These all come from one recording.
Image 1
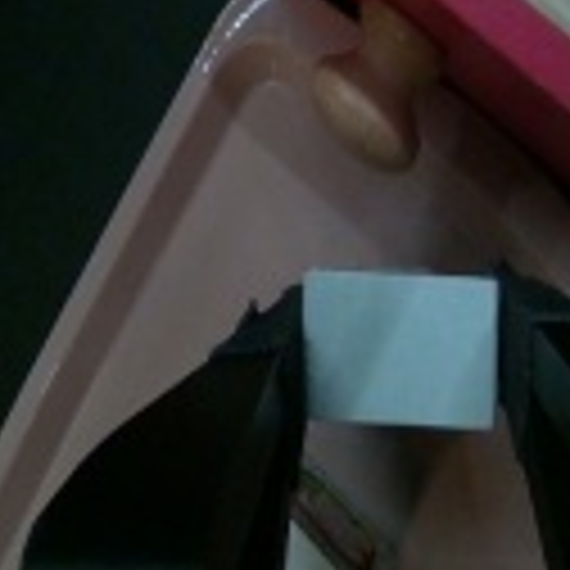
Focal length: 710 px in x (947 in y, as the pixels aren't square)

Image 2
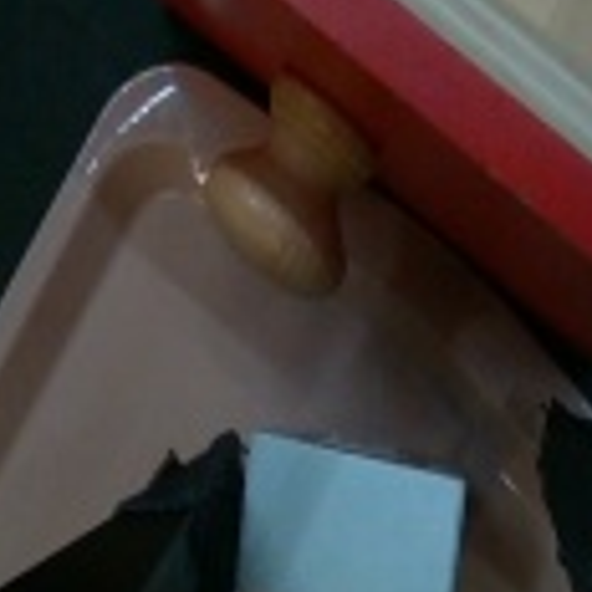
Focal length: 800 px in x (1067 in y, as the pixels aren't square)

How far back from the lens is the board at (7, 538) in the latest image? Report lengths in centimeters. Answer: about 18.8 centimetres
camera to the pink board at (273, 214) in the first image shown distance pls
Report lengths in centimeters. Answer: about 19.0 centimetres
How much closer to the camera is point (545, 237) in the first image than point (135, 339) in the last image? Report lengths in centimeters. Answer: 2.8 centimetres
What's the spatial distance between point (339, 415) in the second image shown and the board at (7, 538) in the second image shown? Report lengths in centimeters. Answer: about 8.0 centimetres
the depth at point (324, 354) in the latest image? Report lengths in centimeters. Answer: about 18.0 centimetres
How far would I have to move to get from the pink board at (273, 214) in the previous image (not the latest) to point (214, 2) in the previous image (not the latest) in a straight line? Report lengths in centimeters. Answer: about 4.5 centimetres
